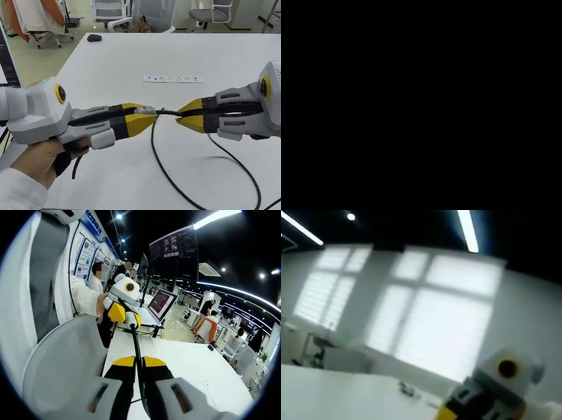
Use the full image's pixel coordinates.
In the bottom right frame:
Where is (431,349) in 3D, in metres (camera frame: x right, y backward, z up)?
(0.117, -2.494, -0.433)

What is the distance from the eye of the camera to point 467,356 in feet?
7.602

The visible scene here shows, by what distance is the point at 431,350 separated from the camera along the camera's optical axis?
98.05 inches

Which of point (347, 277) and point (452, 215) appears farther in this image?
point (347, 277)

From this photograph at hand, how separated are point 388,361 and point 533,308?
1.983 meters

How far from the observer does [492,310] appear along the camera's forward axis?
2378 mm

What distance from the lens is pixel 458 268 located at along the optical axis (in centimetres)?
271.0

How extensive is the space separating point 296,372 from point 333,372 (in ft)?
1.244

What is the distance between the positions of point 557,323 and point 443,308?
1457 millimetres

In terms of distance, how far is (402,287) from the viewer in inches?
114.56

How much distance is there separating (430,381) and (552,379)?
1487 millimetres

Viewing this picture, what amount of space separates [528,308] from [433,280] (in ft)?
4.305

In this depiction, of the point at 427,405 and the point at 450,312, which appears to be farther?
the point at 450,312

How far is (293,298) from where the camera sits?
12.619ft

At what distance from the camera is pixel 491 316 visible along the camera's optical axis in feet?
7.742

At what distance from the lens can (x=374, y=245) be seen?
335.6 cm

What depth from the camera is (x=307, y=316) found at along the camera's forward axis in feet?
11.476

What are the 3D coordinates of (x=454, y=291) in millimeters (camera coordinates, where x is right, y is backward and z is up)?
(419, -2628, 312)

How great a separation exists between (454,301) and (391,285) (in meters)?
0.979

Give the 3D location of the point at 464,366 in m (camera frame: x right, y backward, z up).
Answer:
(0.505, -2.291, -0.611)

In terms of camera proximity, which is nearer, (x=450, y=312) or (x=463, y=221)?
(x=463, y=221)

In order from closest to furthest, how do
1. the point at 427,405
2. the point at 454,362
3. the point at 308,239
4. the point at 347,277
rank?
1. the point at 427,405
2. the point at 454,362
3. the point at 347,277
4. the point at 308,239

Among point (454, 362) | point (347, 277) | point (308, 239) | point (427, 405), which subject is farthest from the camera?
point (308, 239)
